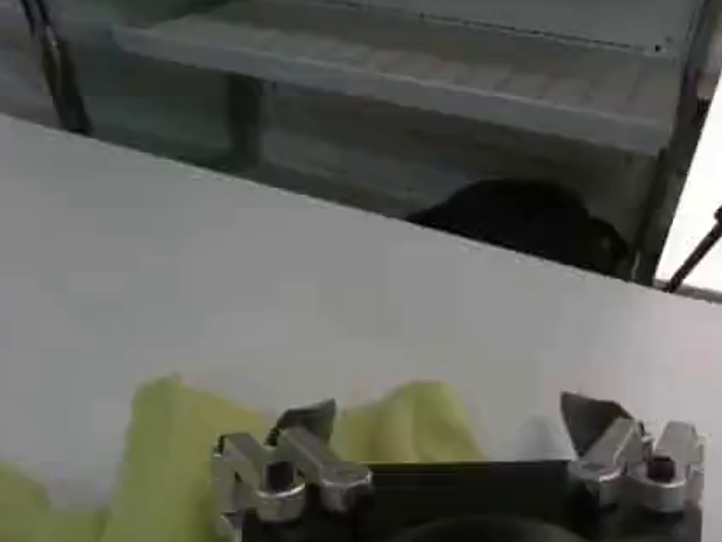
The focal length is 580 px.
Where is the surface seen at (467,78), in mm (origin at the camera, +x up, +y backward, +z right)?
(275, -826, 153)

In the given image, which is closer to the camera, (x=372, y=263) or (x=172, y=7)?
(x=372, y=263)

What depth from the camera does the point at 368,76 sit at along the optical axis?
84.6 centimetres

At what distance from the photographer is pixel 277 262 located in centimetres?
32.0

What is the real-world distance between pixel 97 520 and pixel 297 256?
0.164 m

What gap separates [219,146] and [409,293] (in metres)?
1.260

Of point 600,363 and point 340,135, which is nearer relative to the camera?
point 600,363

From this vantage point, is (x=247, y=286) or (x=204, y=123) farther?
(x=204, y=123)

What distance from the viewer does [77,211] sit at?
370mm

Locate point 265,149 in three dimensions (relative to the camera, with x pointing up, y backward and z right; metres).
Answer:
(0.282, -1.411, -0.218)

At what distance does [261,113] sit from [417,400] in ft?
4.065

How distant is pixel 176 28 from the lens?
1047 millimetres

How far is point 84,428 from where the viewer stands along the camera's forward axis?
229mm

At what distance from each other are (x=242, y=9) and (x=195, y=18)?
0.336ft

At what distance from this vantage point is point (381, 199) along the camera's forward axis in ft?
4.256

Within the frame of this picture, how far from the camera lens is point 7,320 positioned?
0.285 metres

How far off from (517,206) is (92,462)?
80.8cm

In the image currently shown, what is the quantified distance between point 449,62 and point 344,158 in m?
0.459

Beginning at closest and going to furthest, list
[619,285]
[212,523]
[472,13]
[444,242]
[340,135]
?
[212,523], [619,285], [444,242], [472,13], [340,135]

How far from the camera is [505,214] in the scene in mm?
916

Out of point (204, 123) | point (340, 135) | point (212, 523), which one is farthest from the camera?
point (204, 123)

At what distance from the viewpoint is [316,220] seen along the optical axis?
0.359 metres

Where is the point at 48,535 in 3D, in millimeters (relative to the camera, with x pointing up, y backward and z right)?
(-82, -190, -96)
